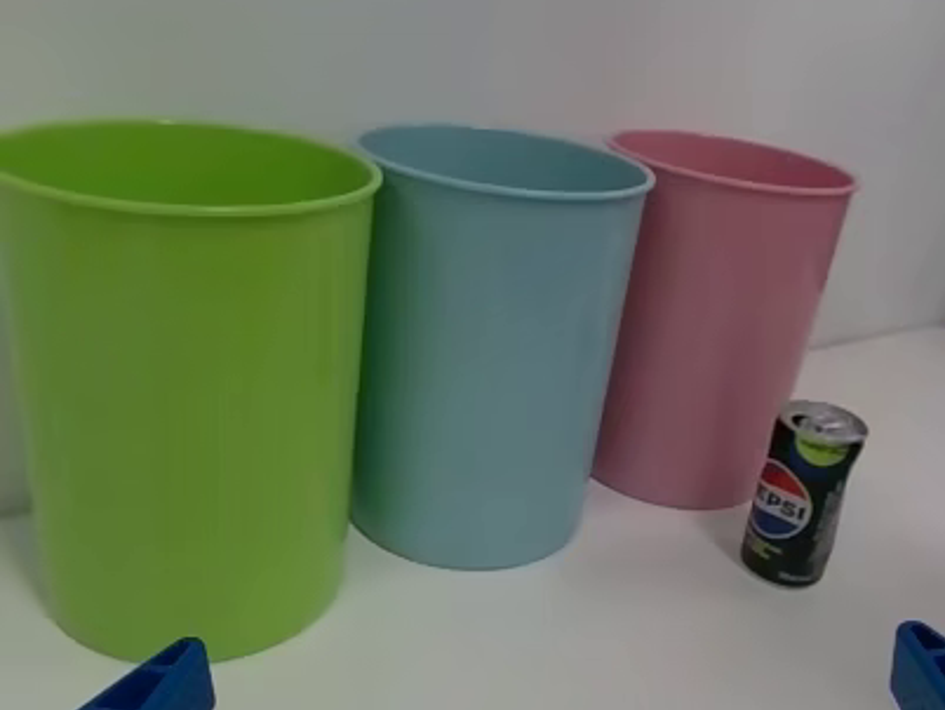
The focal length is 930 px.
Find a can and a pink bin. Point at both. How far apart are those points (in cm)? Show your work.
Can: pixel (802, 492), depth: about 52.8 cm
Pink bin: pixel (718, 313), depth: about 57.0 cm
Gap across the image: about 11.4 cm
Depth gap = 57.0 - 52.8 = 4.2 cm
Distance = sqrt(gap across the image^2 + depth gap^2) = sqrt(11.4^2 + 4.2^2) = 12.1 cm
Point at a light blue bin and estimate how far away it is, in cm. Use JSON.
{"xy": [490, 335], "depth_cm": 46.1}
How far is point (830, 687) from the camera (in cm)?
47.4
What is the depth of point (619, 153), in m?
0.603
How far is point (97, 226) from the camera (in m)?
0.340
